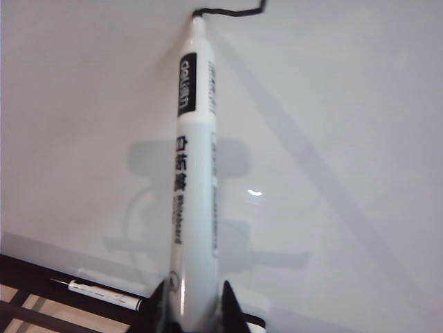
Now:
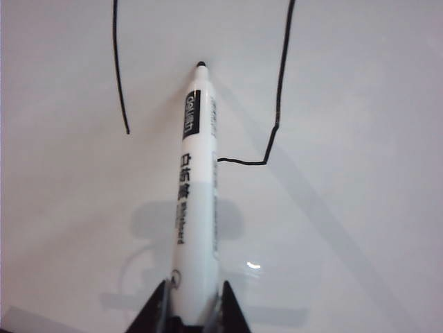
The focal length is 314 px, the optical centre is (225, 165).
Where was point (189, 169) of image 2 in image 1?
moved
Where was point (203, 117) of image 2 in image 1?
moved
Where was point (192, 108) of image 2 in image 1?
moved
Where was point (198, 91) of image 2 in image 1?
moved
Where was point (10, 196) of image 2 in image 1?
out of view
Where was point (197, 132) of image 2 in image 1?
moved
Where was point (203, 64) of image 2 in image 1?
moved
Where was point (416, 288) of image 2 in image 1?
out of view
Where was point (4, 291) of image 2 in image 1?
out of view
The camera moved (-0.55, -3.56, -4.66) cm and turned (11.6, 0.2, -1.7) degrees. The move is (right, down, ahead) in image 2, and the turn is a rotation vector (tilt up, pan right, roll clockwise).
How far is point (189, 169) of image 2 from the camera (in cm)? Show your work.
Same point in image 1: it moved, so can't triangulate
Depth ≈ 11.5 cm
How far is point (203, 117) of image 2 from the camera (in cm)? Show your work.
Same point in image 1: it moved, so can't triangulate
Depth ≈ 13.0 cm
